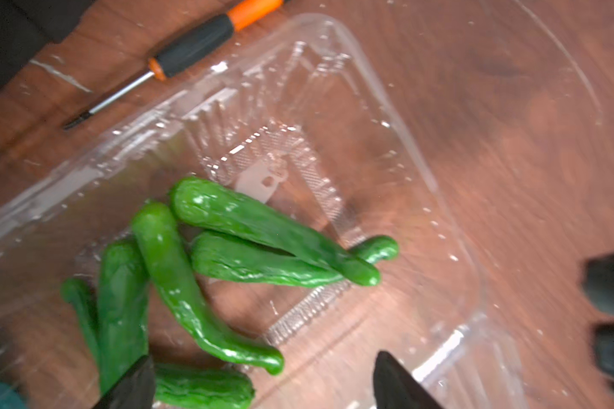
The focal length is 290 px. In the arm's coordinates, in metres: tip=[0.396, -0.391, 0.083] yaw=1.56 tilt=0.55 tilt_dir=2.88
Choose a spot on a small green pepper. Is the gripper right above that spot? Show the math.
Small green pepper: at (217, 339)
Going straight down, the gripper lands at: (252, 300)
Gap right in the image ≈ -0.019 m
Gap up in the image ≈ -0.010 m
Image right, in the arm's axes = (cos(yaw), sin(yaw)) = (cos(1.56), sin(1.56)) = (0.011, 1.000)
Image up, in the arm's axes = (-sin(yaw), cos(yaw)) = (-1.000, 0.011)
Move = gap right · image right + gap up · image up = -0.019 · (0.011, 1.000) + (-0.010) · (-1.000, 0.011) = (0.010, -0.019) m
Target = tip + move = (0.396, -0.391) + (0.010, -0.019) = (0.406, -0.410) m
Distance to move = √(0.010² + (-0.019)²) = 0.021 m
Lined up (within 0.02 m)? 0.021 ≥ 0.02, so no
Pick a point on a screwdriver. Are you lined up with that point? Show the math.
Screwdriver: at (197, 43)
Going straight down, the gripper lands at: (252, 300)
Gap right in the image ≈ -0.030 m
Gap up in the image ≈ 0.126 m
Image right, in the arm's axes = (cos(yaw), sin(yaw)) = (cos(1.56), sin(1.56)) = (0.011, 1.000)
Image up, in the arm's axes = (-sin(yaw), cos(yaw)) = (-1.000, 0.011)
Move = gap right · image right + gap up · image up = -0.030 · (0.011, 1.000) + 0.126 · (-1.000, 0.011) = (-0.126, -0.029) m
Target = tip + move = (0.396, -0.391) + (-0.126, -0.029) = (0.270, -0.420) m
Distance to move = √((-0.126)² + (-0.029)²) = 0.129 m
Lined up (within 0.02 m)? 0.129 ≥ 0.02, so no
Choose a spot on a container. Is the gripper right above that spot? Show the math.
Container: at (286, 125)
Going straight down, the gripper lands at: (252, 300)
Gap right in the image ≈ 0.018 m
Gap up in the image ≈ 0.091 m
Image right, in the arm's axes = (cos(yaw), sin(yaw)) = (cos(1.56), sin(1.56)) = (0.011, 1.000)
Image up, in the arm's axes = (-sin(yaw), cos(yaw)) = (-1.000, 0.011)
Move = gap right · image right + gap up · image up = 0.018 · (0.011, 1.000) + 0.091 · (-1.000, 0.011) = (-0.091, 0.019) m
Target = tip + move = (0.396, -0.391) + (-0.091, 0.019) = (0.305, -0.372) m
Distance to move = √((-0.091)² + 0.019²) = 0.093 m
Lined up (within 0.02 m)? 0.093 ≥ 0.02, so no
